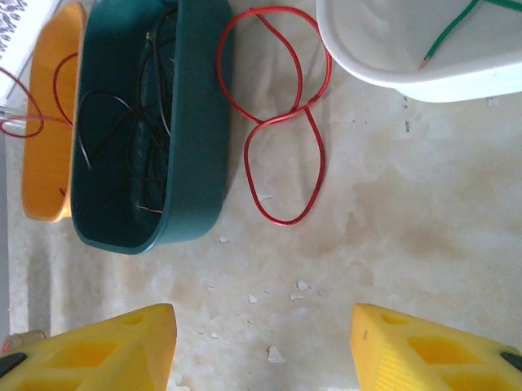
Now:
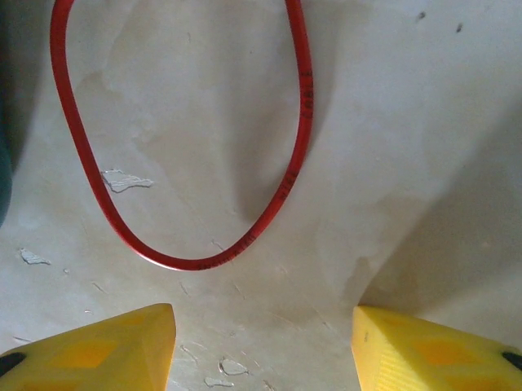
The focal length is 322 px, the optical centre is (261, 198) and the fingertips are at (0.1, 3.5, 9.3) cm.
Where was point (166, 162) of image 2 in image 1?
[277, 187]
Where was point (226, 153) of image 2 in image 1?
[297, 178]
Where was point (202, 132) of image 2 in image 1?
[289, 173]
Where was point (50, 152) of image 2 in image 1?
[237, 191]
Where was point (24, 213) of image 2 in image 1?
[224, 218]
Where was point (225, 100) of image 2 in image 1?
[296, 160]
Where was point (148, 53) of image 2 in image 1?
[272, 149]
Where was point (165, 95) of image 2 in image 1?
[277, 162]
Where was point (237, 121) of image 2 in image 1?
[301, 166]
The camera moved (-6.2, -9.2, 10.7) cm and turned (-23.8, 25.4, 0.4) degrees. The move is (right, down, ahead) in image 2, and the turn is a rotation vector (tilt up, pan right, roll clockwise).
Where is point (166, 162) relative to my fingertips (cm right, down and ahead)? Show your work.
Match in image 1: (277, 187)
Lens distortion: small
Without the rotation = (277, 187) rotated by (23.8, -25.4, -0.4) degrees = (117, 33)
Disparity in y = 33 - 162 = -129 px
Pixels from centre = 33 - 198 = -165 px
Depth = (focal length * move down - pixels from centre * move ahead) / disparity = (322 * (-9.2) - (-165) * 10.7) / (-129) = (-2962.4 - (-1765.5)) / (-129) = -1196.9 / (-129) = 9.3 cm
Right of the camera = (x - centre x) * depth / focal length = (166 - 261) * 9.3 / 322 = -2.7 cm
Down from the camera = (y - centre y) * depth / focal length = (162 - 198) * 9.3 / 322 = -1.0 cm
From the fingertips = (right, down, depth) - fingertips = (-2.7, -1.0, 9.3) - (0.1, 3.5, 9.3) = (-2.8, -4.5, 0.0) cm
Between the fingers? no
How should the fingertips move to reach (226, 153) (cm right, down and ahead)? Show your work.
Match in image 1: (297, 178)
Lens distortion: small
Without the rotation = (297, 178) rotated by (23.8, -25.4, -0.4) degrees = (142, 24)
Disparity in y = 24 - 153 = -129 px
Pixels from centre = 24 - 198 = -174 px
Depth = (focal length * move down - pixels from centre * move ahead) / disparity = (322 * (-9.2) - (-174) * 10.7) / (-129) = (-2962.4 - (-1861.8)) / (-129) = -1100.6 / (-129) = 8.5 cm
Right of the camera = (x - centre x) * depth / focal length = (226 - 261) * 8.5 / 322 = -0.9 cm
Down from the camera = (y - centre y) * depth / focal length = (153 - 198) * 8.5 / 322 = -1.2 cm
From the fingertips = (right, down, depth) - fingertips = (-0.9, -1.2, 8.5) - (0.1, 3.5, 9.3) = (-1.0, -4.7, -0.8) cm
Between the fingers? no
